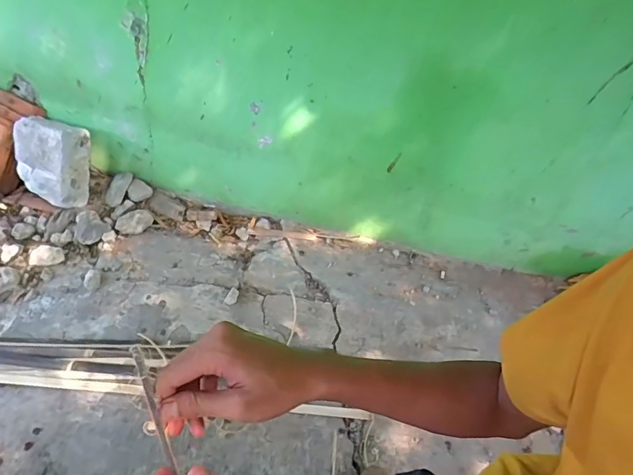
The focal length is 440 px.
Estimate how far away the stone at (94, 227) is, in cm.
126.1
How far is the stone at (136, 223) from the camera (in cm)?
130.7
